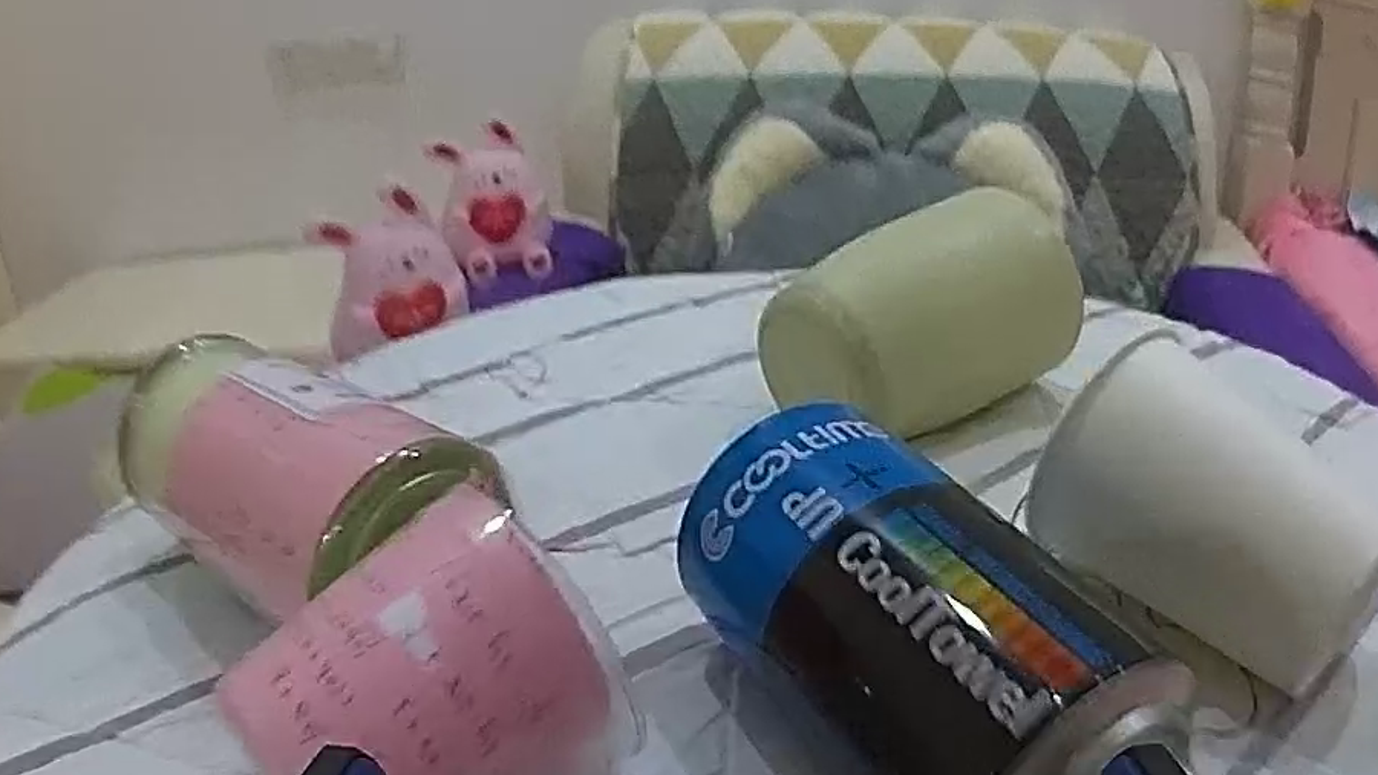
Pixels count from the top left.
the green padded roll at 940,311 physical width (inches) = 2.8
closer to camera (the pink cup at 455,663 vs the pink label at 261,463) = pink cup
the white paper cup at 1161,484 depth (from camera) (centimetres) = 21.2
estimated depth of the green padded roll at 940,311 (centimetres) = 30.1
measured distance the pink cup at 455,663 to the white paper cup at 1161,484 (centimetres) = 16.4
